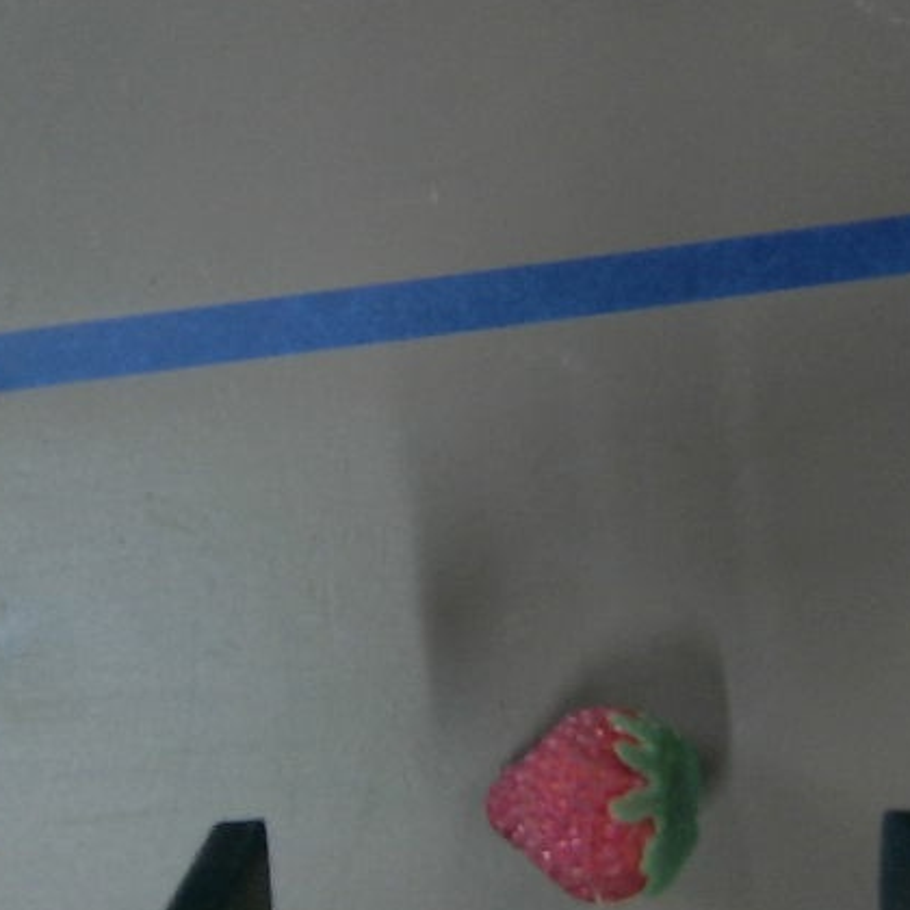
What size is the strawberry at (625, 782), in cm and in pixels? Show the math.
Real size ≈ 3.1 cm
Edges: (546, 871), (671, 731)
Size in the image = √((671 − 546)² + (871 − 731)²) = 188 px
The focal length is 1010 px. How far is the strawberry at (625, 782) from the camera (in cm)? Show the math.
Depth = focal length × real size ÷ size in the image = 1010 × 3.1 ÷ 188 = 16.7 cm
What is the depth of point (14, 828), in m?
0.188
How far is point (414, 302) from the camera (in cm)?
17.5
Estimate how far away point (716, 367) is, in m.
0.177
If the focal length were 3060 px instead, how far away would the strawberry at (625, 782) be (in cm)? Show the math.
Depth = focal length × real size ÷ size in the image = 3060 × 3.1 ÷ 188 = 50.5 cm
